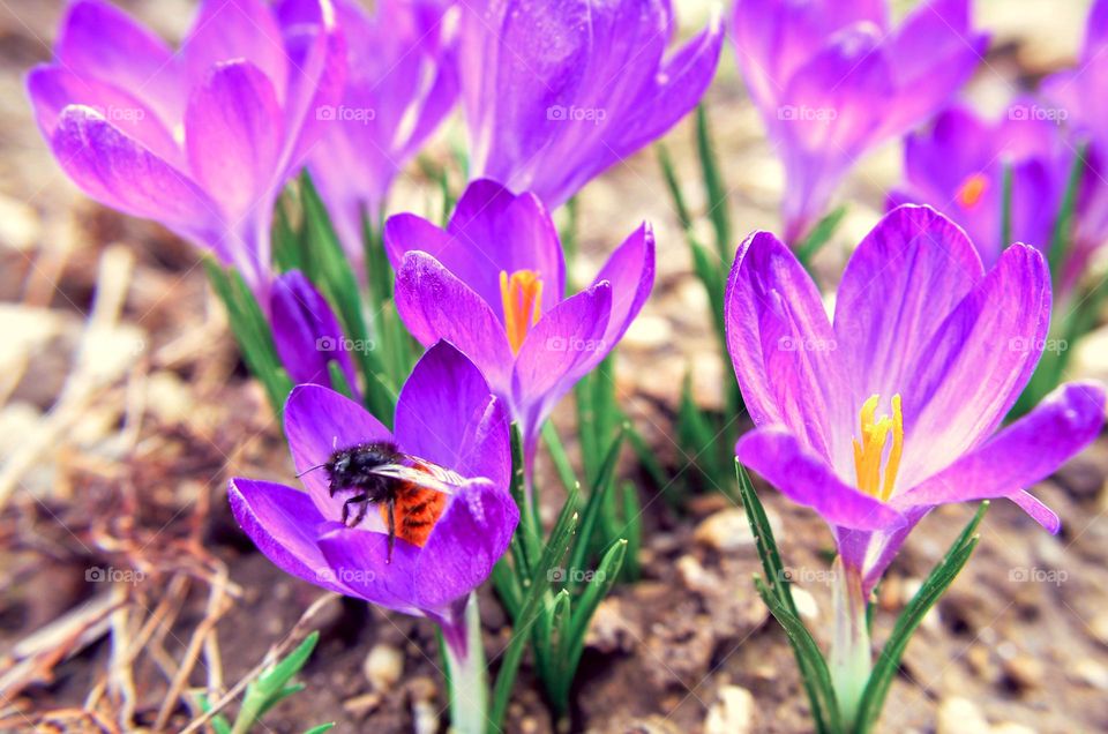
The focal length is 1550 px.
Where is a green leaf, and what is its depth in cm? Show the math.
Pixel: (713, 186)
Endpoints: (700, 105), (727, 264)
Apparent span = sqrt((727 - 700)^2 + (264 - 105)^2) = 161 px
Physical span ≈ 2.3 cm
Depth = focal length * physical span / apparent span = 1550 * 2.3 / 161 = 22.1 cm
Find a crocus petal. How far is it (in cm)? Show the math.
Pixel: (977, 362)
Endpoints: (905, 485), (1041, 254)
Apparent span = sqrt((1041 - 905)^2 + (485 - 254)^2) = 268 px
Physical span ≈ 2.7 cm
Depth = focal length * physical span / apparent span = 1550 * 2.7 / 268 = 15.6 cm
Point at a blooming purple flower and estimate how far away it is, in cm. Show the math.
Pixel: (899, 382)
Endpoints: (730, 344), (1100, 424)
Apparent span = sqrt((1100 - 730)^2 + (424 - 344)^2) = 379 px
Physical span ≈ 3.8 cm
Depth = focal length * physical span / apparent span = 1550 * 3.8 / 379 = 15.5 cm
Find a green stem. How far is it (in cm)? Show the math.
Pixel: (848, 641)
Endpoints: (839, 558), (851, 726)
Apparent span = sqrt((851 - 839)^2 + (726 - 558)^2) = 168 px
Physical span ≈ 1.8 cm
Depth = focal length * physical span / apparent span = 1550 * 1.8 / 168 = 16.6 cm
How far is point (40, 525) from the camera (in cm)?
22.6
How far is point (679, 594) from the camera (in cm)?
20.0
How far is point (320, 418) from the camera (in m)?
0.156
